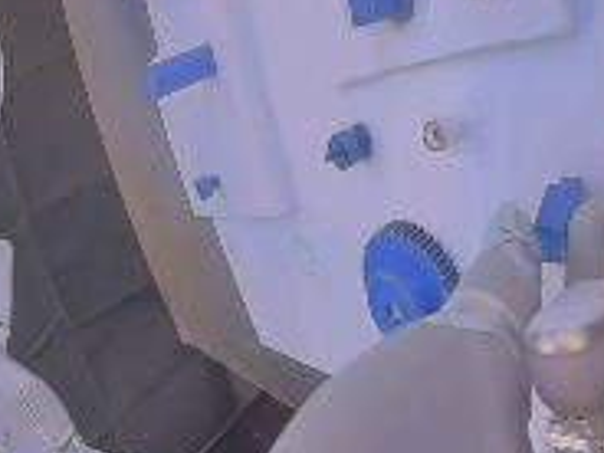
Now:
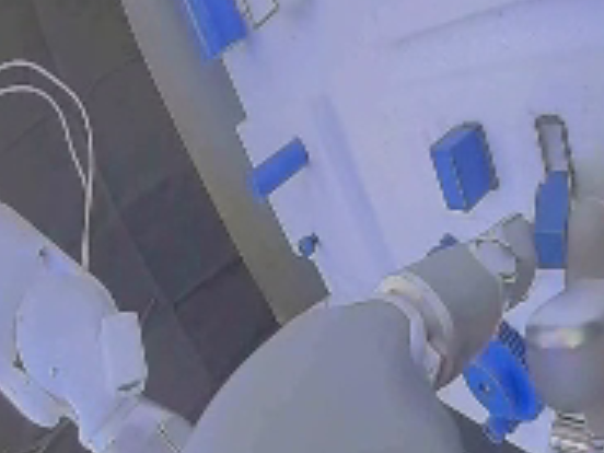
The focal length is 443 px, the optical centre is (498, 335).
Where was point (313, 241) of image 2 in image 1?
[213, 184]
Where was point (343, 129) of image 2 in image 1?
[254, 23]
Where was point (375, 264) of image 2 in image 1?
[278, 191]
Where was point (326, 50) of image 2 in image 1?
out of view
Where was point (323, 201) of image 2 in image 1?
[228, 127]
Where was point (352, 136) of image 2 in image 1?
[263, 26]
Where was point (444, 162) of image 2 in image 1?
out of view
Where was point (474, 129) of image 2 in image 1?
out of view
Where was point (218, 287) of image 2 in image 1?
[127, 314]
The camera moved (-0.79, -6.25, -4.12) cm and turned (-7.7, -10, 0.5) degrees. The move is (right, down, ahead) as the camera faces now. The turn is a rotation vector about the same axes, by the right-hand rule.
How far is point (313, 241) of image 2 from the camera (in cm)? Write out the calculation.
Match in image 1: (213, 184)
Lens distortion: too large to triangulate
Depth ≈ 31.9 cm
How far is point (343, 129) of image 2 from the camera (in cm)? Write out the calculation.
Match in image 1: (254, 23)
Lens distortion: too large to triangulate
Depth ≈ 23.2 cm
